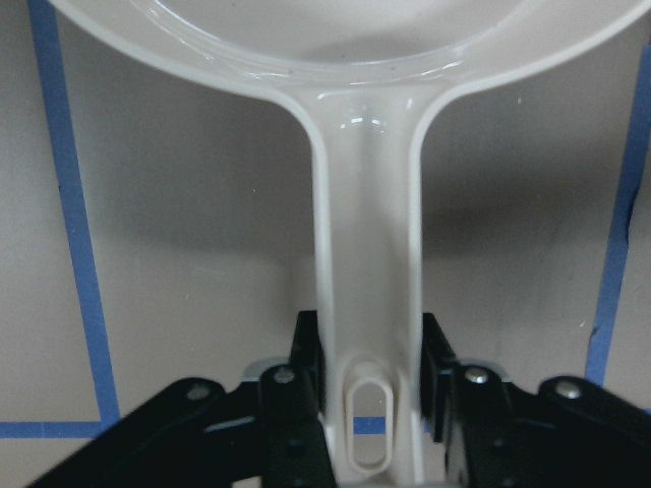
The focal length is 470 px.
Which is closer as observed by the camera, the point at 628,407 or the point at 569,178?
the point at 628,407

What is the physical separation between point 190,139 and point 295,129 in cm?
4.5

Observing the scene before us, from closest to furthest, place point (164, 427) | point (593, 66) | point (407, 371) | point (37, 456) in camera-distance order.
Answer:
point (164, 427) → point (407, 371) → point (593, 66) → point (37, 456)

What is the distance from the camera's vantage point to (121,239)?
0.21 m

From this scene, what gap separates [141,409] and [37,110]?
0.526ft

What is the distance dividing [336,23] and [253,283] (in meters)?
0.11

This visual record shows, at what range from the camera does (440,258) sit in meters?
0.21

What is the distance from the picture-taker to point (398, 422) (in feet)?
0.49

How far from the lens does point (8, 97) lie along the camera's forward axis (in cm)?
19.7

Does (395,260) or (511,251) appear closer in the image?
(395,260)

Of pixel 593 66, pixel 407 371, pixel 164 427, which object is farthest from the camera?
pixel 593 66

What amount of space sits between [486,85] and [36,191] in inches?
7.46

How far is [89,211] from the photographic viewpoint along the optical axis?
0.682ft

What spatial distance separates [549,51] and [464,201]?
0.07 metres

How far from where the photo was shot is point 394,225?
0.15m

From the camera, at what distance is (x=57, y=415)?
0.23 metres

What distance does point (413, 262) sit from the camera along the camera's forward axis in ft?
0.48

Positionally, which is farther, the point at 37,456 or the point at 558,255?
the point at 37,456

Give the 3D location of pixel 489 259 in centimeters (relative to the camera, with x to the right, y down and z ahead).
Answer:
(7.3, 0.8, 21.5)

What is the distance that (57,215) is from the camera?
0.21 m

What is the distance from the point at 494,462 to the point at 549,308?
0.16 m

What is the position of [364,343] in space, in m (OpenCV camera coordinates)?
(0.011, 0.032, 0.151)

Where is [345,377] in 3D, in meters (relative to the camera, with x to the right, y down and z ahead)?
(0.005, 0.043, 0.149)
